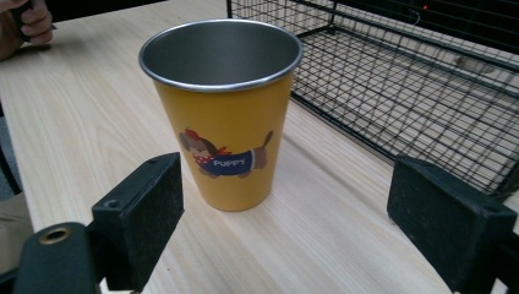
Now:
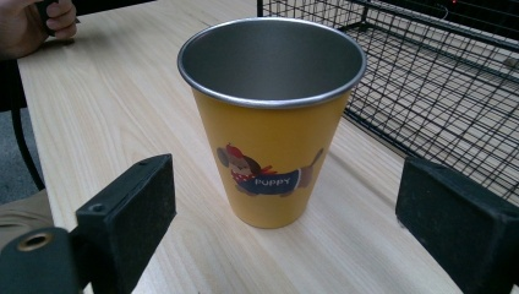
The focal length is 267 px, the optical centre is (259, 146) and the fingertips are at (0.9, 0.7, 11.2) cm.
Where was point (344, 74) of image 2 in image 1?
[286, 61]
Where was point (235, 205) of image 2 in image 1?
[202, 190]
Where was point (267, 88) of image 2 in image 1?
[219, 75]
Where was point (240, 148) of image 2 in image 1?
[196, 131]
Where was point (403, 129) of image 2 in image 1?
[360, 119]
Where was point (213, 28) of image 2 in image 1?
[173, 29]
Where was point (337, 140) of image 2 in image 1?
[300, 132]
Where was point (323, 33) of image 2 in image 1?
[270, 31]
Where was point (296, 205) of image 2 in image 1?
[258, 187]
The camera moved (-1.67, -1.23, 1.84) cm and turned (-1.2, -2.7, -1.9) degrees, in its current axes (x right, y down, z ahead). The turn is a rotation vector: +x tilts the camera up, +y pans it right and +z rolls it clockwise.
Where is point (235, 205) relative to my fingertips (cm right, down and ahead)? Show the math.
Match in image 1: (202, 190)
Lens distortion: small
Corrected for the turn = (202, 190) rotated by (1.2, 2.7, 1.9) degrees = (214, 182)
Shift in y = 182 - 205 = -23 px
Pixels from centre = 182 - 146 = 36 px
Depth = (focal length * move down - pixels from centre * move ahead) / shift = (267 * (-1.23) - 36 * 1.84) / (-23) = (-328.41 - 66.24) / (-23) = -394.65 / (-23) = 17.2 cm
Right of the camera = (x - centre x) * depth / focal length = (235 - 259) * 17.2 / 267 = -1.5 cm
Down from the camera = (y - centre y) * depth / focal length = (205 - 146) * 17.2 / 267 = 3.8 cm
From the fingertips = (right, down, depth) - fingertips = (-1.5, 3.8, 17.2) - (0.9, 0.7, 11.2) = (-2.4, 3.1, 6.0) cm
Between the fingers? no
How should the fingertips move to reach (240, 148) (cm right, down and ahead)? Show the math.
Match in image 1: (196, 131)
Lens distortion: small
Corrected for the turn = (196, 131) rotated by (1.2, 2.7, 1.9) degrees = (210, 124)
Shift in x = 210 - 240 = -30 px
Pixels from centre = 210 - 259 = -49 px
Depth = (focal length * move right - pixels from centre * move ahead) / shift = (267 * (-1.67) - (-49) * 1.84) / (-30) = (-445.89 - (-90.16)) / (-30) = -355.73 / (-30) = 11.9 cm
Right of the camera = (x - centre x) * depth / focal length = (240 - 259) * 11.9 / 267 = -0.8 cm
Down from the camera = (y - centre y) * depth / focal length = (148 - 146) * 11.9 / 267 = 0.1 cm
From the fingertips = (right, down, depth) - fingertips = (-0.8, 0.1, 11.9) - (0.9, 0.7, 11.2) = (-1.7, -0.6, 0.7) cm
Between the fingers? maybe
